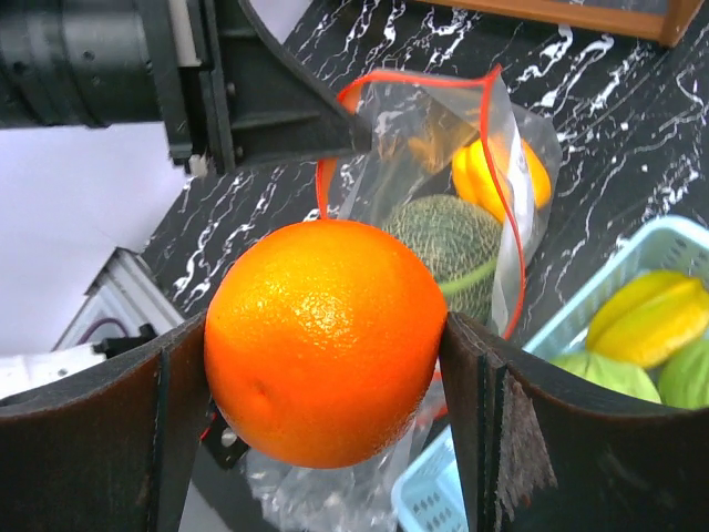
The orange at pixel [326, 318] lies at roughly 4.4 inches from the camera.
The melon lies at roughly 13.0 inches from the camera.
The Euclidean distance from the orange at pixel [326, 318] to the melon at pixel [451, 233] measures 9.4 inches.
To grasp the orange at pixel [326, 318], the gripper must open about 2.6 inches.
